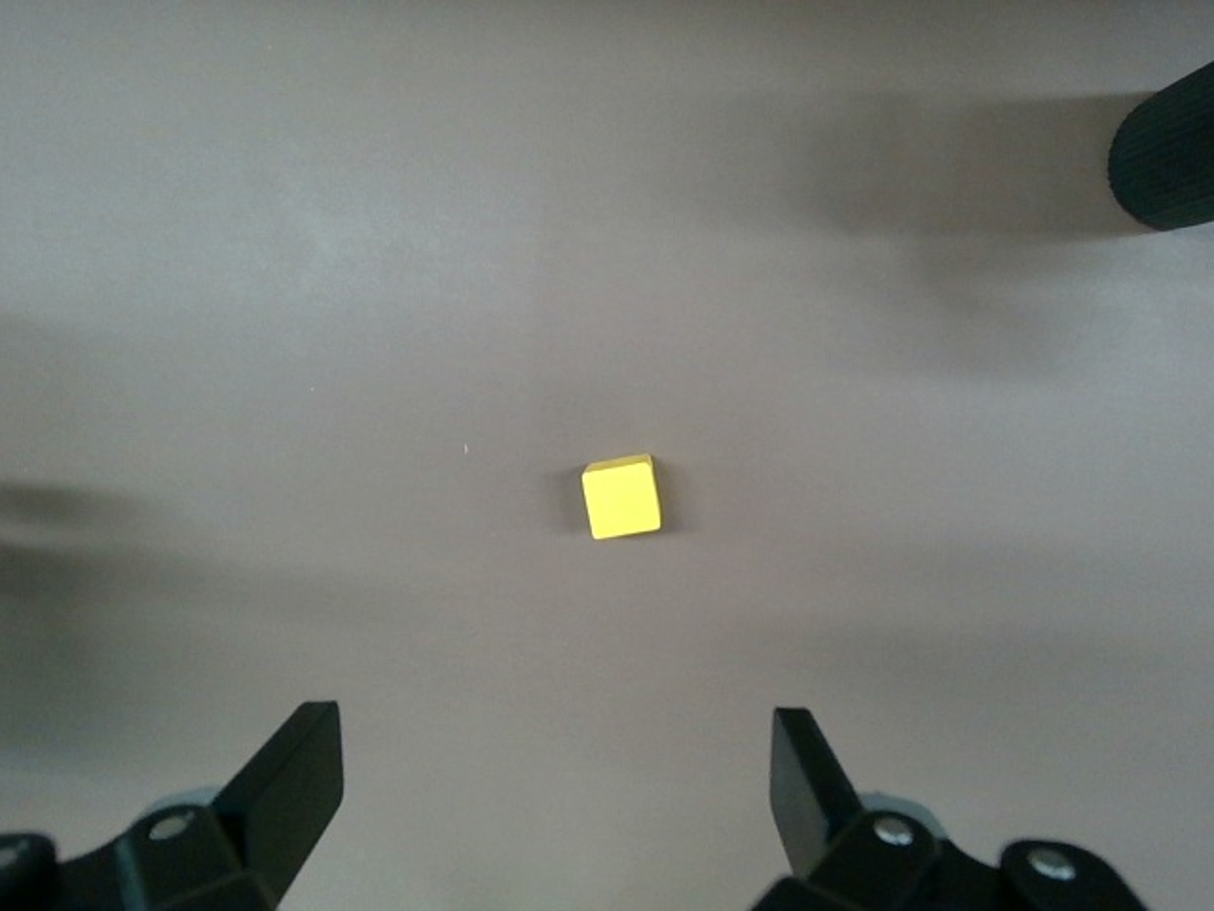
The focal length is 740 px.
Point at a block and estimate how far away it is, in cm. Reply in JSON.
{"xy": [621, 498], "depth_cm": 52.5}
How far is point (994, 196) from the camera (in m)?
0.523
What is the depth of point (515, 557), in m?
0.589
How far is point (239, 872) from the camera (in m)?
0.103
